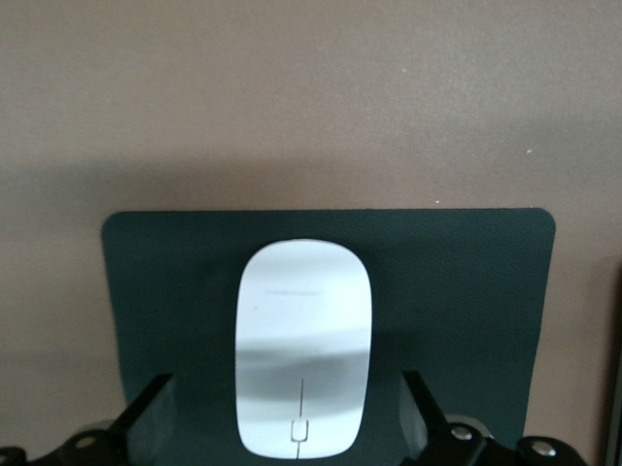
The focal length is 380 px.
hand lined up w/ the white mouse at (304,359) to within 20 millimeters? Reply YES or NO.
YES
